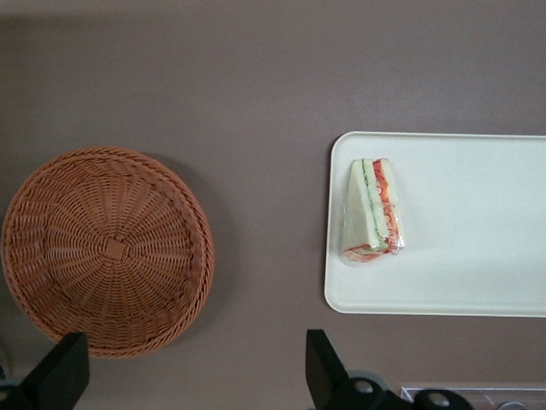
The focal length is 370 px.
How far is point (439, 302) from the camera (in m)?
0.559
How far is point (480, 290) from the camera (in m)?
0.556
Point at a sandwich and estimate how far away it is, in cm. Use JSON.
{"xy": [372, 212], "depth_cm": 47.4}
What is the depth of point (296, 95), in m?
0.525
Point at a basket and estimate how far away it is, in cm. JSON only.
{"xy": [108, 249], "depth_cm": 54.2}
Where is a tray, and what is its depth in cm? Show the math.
Location: (476, 224)
Opposite edges: (437, 315), (441, 134)
Apparent size = sqrt((441 - 437)^2 + (315 - 134)^2) = 181 px
Real size ≈ 26.9 cm
Distance = focal length * real size / apparent size = 370 * 26.9 / 181 = 55.0 cm
